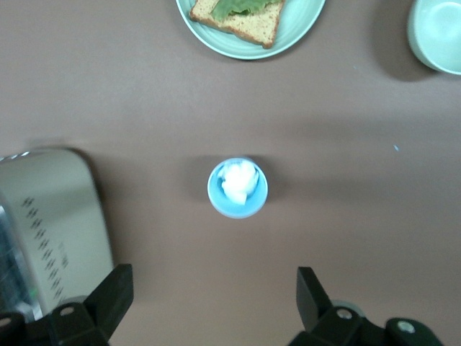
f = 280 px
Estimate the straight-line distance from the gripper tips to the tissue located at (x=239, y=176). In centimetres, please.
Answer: ~24.0 centimetres
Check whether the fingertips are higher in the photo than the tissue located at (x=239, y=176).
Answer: No
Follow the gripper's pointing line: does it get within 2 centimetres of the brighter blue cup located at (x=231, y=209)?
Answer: Yes
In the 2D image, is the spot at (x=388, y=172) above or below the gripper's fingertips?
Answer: Above
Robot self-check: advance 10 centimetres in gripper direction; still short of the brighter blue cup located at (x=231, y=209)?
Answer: Yes
